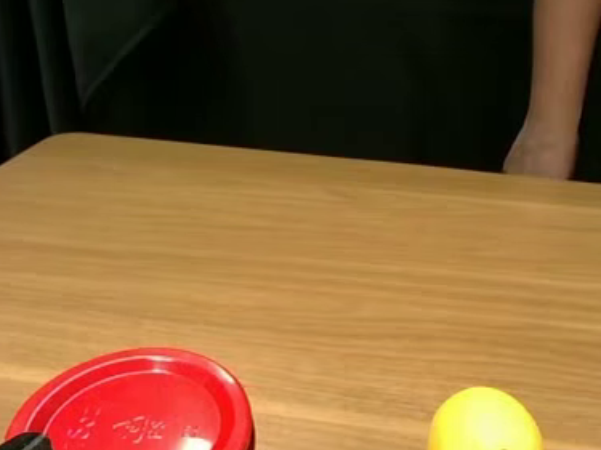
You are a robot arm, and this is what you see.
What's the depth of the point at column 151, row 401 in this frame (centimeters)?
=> 16.1 cm
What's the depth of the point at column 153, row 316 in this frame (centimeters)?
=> 38.8 cm
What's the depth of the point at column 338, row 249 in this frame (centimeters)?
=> 46.5 cm
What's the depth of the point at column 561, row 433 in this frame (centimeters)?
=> 30.0 cm
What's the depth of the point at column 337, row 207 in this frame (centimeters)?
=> 53.0 cm
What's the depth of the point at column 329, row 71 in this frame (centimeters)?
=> 68.3 cm
